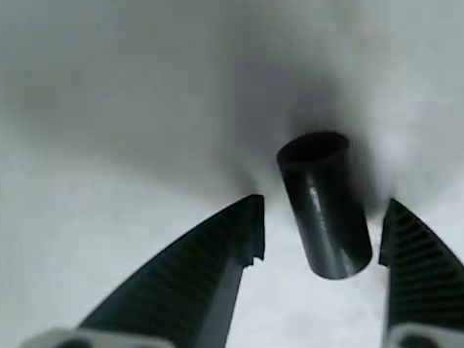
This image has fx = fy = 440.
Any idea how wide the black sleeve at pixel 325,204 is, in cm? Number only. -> 1.7
